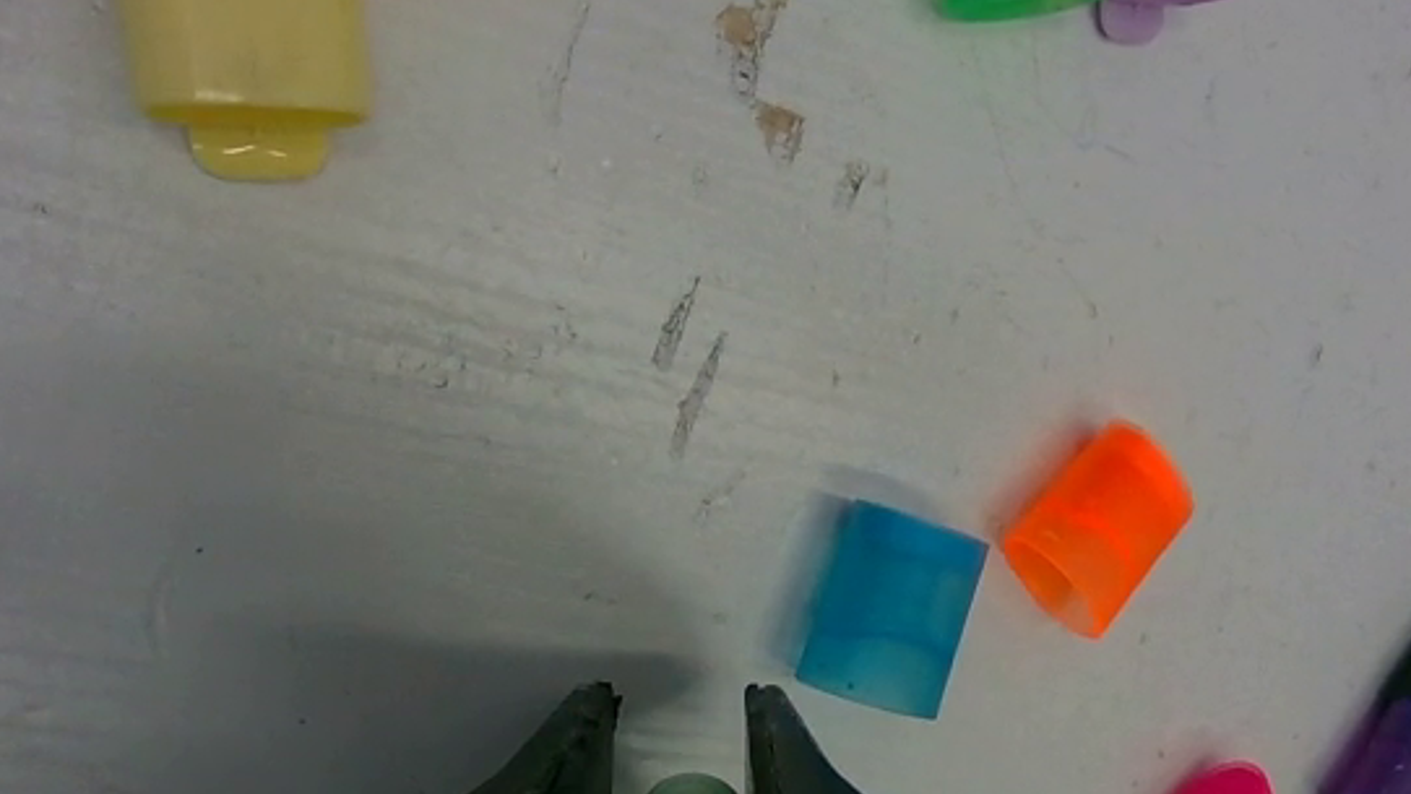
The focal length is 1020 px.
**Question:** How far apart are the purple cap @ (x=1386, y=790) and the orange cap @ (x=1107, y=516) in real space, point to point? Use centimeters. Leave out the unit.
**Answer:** 11.9

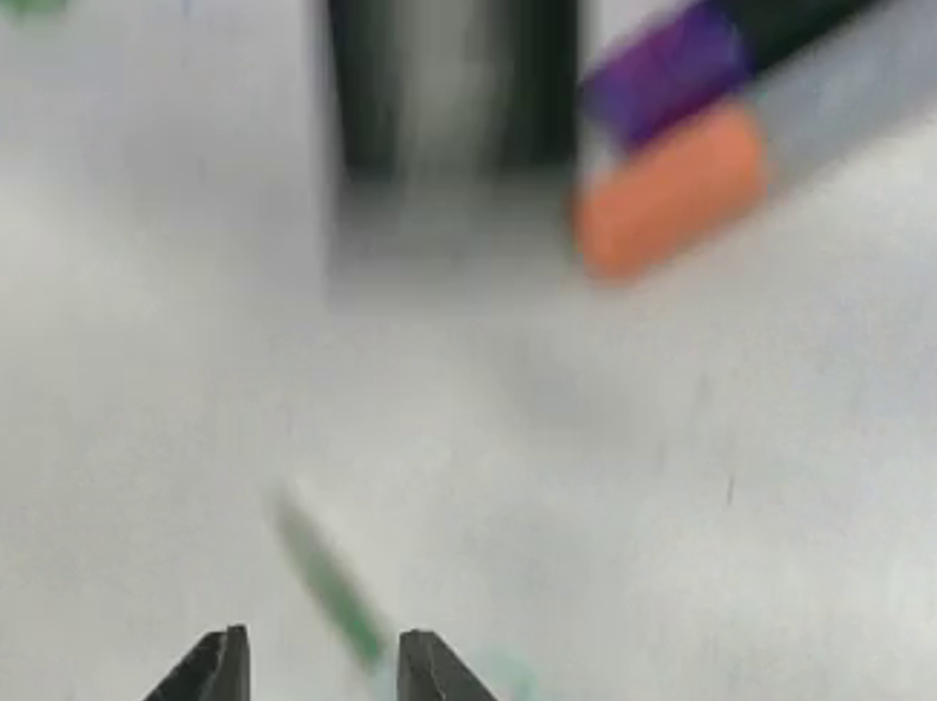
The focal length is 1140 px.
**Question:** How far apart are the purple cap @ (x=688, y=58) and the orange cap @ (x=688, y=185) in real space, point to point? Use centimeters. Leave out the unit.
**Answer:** 3.3

